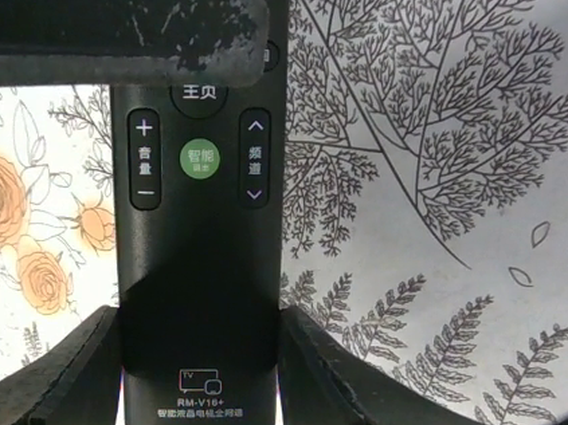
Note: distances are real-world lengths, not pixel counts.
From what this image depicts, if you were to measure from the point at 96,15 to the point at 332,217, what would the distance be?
11.1 cm

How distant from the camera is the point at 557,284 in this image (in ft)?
0.519

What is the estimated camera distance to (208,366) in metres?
0.138

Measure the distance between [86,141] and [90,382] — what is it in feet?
0.420

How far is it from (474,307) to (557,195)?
1.42 inches

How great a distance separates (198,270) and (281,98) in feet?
0.140

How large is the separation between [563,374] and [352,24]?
0.359 feet

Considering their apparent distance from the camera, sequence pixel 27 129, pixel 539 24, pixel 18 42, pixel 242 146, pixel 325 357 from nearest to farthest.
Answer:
1. pixel 18 42
2. pixel 325 357
3. pixel 242 146
4. pixel 539 24
5. pixel 27 129

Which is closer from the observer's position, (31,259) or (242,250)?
(242,250)

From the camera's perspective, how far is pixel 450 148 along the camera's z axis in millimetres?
163

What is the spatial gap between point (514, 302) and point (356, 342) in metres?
0.045

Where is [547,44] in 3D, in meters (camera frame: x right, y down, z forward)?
(0.063, -0.040, 0.153)

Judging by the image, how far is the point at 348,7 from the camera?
0.552ft

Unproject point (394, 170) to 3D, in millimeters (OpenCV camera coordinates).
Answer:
(30, -11, 169)

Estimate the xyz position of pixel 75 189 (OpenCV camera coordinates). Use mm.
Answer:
(-79, -9, 213)

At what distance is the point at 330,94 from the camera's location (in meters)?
0.173

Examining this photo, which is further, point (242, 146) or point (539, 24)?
point (539, 24)

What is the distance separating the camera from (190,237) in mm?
130

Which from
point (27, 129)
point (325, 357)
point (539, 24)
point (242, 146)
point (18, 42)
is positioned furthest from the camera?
point (27, 129)

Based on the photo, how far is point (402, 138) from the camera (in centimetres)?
16.8

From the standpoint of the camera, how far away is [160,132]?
12.4cm

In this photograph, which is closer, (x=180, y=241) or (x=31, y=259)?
(x=180, y=241)

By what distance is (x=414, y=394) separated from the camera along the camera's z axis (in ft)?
0.295
